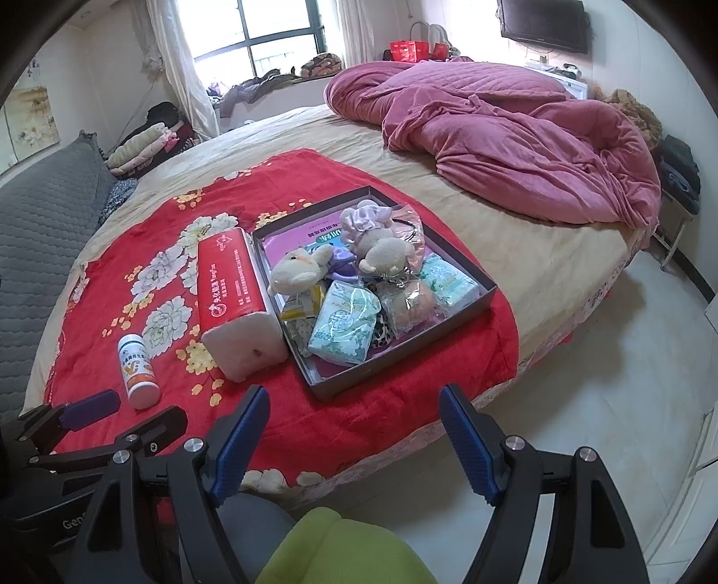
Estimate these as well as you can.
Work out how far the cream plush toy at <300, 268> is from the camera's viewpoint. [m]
0.245
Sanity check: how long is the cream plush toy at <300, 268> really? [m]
0.062
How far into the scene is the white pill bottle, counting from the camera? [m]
0.260
